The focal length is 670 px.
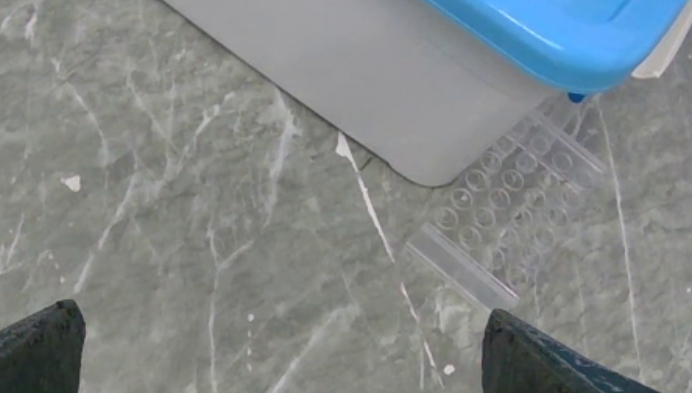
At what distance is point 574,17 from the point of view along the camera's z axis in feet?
1.015

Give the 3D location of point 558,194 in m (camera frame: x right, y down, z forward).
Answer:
(0.154, -0.001, 0.499)

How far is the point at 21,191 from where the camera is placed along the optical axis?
39.2 cm

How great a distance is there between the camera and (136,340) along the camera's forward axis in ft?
1.230

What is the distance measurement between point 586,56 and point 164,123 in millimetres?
262

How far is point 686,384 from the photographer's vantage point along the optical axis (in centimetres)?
46.2

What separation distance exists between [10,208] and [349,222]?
209mm

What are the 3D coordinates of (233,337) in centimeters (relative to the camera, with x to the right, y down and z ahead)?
(-6.7, 8.4, 39.1)

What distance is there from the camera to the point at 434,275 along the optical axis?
444 millimetres

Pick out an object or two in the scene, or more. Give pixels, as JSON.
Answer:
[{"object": "clear tube rack", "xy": [513, 197]}]

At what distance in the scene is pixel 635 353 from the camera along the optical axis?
1.513 ft

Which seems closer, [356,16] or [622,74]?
[622,74]

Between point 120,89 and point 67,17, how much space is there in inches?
2.57

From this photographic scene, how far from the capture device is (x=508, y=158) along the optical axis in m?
0.500

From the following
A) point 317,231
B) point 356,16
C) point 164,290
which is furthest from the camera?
point 317,231

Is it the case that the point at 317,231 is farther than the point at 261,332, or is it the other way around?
the point at 317,231

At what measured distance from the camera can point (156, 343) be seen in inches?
14.85

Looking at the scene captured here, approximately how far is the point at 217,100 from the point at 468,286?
0.684 ft
